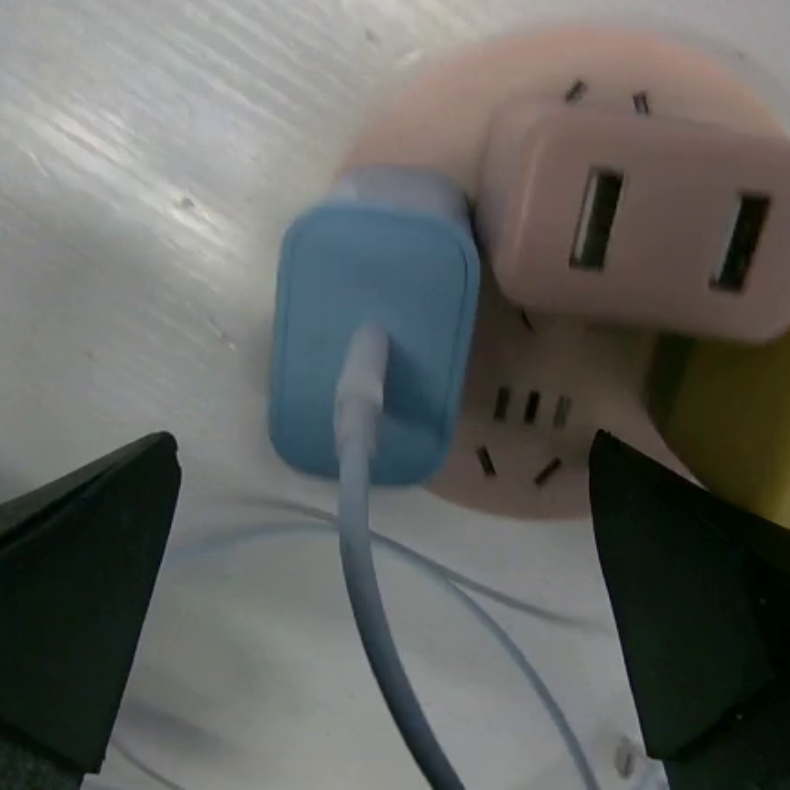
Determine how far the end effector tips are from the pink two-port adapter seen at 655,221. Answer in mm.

79 mm

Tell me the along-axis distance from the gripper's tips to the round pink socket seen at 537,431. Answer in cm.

0.5 cm

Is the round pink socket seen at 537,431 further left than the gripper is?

no

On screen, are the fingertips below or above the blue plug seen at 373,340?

below

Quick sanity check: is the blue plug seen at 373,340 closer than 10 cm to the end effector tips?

yes

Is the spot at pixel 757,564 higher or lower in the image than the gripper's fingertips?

lower

